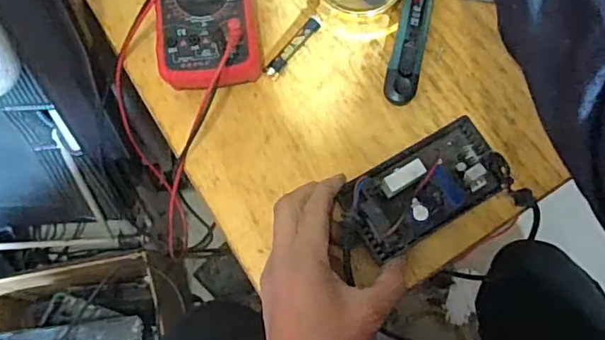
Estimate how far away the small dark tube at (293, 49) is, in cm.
49.1
